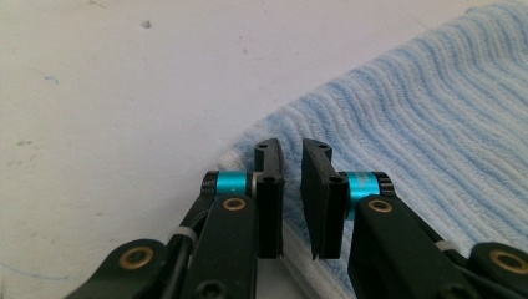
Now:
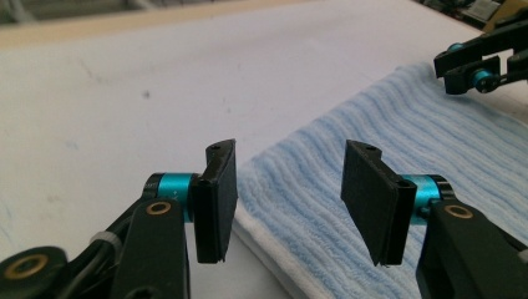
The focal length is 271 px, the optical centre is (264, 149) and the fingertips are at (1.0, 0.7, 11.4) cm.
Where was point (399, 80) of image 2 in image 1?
[470, 23]
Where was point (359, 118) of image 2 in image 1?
[409, 73]
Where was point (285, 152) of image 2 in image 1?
[311, 111]
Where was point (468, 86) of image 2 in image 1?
out of view
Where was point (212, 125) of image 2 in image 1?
[224, 68]
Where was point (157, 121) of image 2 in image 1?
[158, 58]
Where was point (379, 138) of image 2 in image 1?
[429, 101]
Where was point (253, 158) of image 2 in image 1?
[270, 117]
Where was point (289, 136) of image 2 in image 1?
[317, 90]
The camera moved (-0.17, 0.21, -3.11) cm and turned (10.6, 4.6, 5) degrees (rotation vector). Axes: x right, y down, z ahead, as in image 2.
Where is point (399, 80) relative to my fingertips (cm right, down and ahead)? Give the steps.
Same point in image 1: (470, 23)
Lens distortion: small, but there's too little parallax to triangulate reliably
Estimated depth: about 24.2 cm
Right of the camera = (x - centre x) * depth / focal length = (399 - 264) * 24.2 / 271 = 12.1 cm
Down from the camera = (y - centre y) * depth / focal length = (80 - 149) * 24.2 / 271 = -6.2 cm
From the fingertips = (right, down, depth) - fingertips = (12.1, -6.2, 24.2) - (1.0, 0.7, 11.4) = (11.1, -6.9, 12.8) cm
Would the fingertips close on that exact spot? no
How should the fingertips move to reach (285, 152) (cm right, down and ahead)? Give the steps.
Same point in image 1: (311, 111)
Lens distortion: small
Corrected for the turn = (311, 111) rotated by (-10.6, -4.6, -5) degrees = (287, 159)
Disparity in y = 159 - 152 = 7 px, too small to triangulate
Estimated depth: about 16.1 cm
Right of the camera = (x - centre x) * depth / focal length = (285 - 264) * 16.1 / 271 = 1.2 cm
Down from the camera = (y - centre y) * depth / focal length = (152 - 149) * 16.1 / 271 = 0.2 cm
From the fingertips = (right, down, depth) - fingertips = (1.2, 0.2, 16.1) - (1.0, 0.7, 11.4) = (0.2, -0.5, 4.7) cm
Would the fingertips close on that exact spot? no
